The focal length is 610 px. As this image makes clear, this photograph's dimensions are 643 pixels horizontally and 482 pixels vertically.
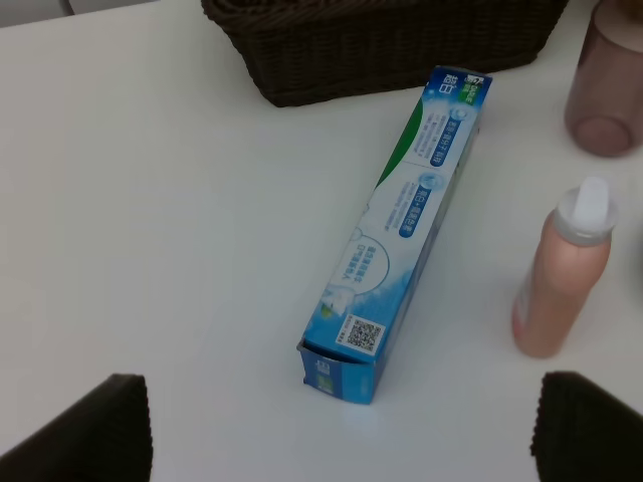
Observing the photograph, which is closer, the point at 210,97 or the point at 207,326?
the point at 207,326

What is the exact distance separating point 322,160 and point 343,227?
0.07 meters

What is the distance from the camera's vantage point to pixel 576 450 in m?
0.10

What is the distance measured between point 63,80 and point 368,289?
0.36 meters

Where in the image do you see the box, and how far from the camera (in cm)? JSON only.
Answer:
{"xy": [406, 235], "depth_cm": 35.0}

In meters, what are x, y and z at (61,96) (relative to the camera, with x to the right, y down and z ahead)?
(-0.224, -0.125, 0.518)

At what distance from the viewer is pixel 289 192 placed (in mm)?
448

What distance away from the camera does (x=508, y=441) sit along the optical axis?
1.109ft

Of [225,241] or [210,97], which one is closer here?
[225,241]

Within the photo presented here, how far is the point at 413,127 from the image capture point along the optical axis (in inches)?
15.87

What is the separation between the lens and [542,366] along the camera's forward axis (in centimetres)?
36.3

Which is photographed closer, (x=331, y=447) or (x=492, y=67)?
(x=331, y=447)

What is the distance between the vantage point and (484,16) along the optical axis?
1.490 ft

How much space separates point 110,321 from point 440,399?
8.35 inches

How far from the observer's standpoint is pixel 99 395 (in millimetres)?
108

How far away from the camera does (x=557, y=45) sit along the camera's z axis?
0.53 meters

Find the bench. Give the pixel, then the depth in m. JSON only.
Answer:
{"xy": [151, 201], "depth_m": 0.448}

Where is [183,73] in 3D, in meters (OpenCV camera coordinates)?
(-0.125, -0.148, 0.528)

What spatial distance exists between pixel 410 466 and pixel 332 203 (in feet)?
0.62
